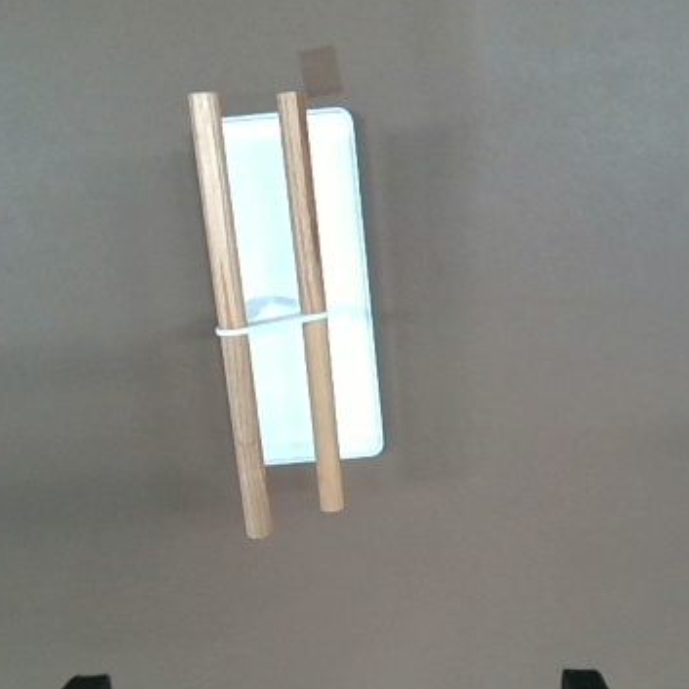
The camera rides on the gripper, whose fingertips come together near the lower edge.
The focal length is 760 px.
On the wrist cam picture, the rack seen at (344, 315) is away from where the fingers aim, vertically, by 0.090 m up.
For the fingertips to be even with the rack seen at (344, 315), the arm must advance 0.373 m.
